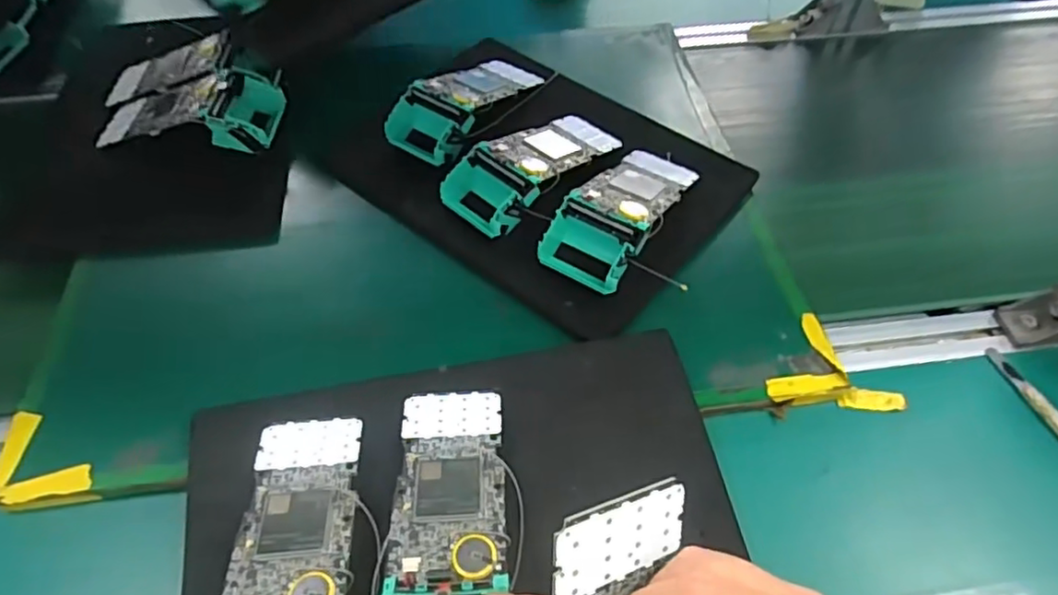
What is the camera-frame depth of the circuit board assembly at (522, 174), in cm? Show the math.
Edges: (455, 214), (581, 118)
Physical span across the line of sight ≈ 14.1 cm
Span in pixels = √((581 − 455)² + (214 − 118)²) = 158 px
Focal length ≈ 620 px
Distance = focal length × physical span / span in pixels = 620 × 14.1 / 158 = 55.3 cm
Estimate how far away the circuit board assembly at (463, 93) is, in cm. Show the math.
Edges: (384, 134), (546, 79)
Physical span across the line of sight ≈ 16.9 cm
Span in pixels = √((546 − 384)² + (134 − 79)²) = 171 px
Distance = focal length × physical span / span in pixels = 620 × 16.9 / 171 = 61.3 cm
